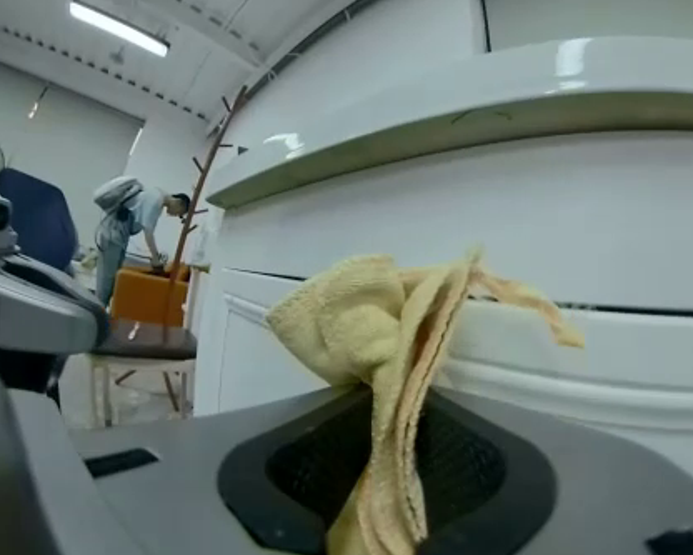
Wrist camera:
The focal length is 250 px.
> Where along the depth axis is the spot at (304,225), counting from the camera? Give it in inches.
About 9.2 inches from the camera.
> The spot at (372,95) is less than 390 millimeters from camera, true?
yes
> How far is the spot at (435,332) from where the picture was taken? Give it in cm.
Looks like 8.8 centimeters.
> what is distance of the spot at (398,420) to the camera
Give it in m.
Estimated at 0.088 meters.
